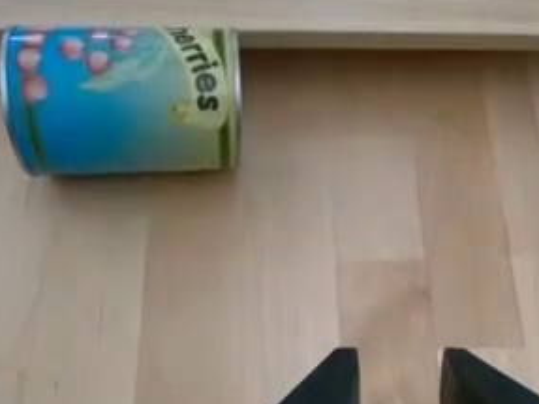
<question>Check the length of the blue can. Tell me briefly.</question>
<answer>I make the blue can about 0.098 m.</answer>
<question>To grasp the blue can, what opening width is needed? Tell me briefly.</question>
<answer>My estimate is 0.063 m.</answer>
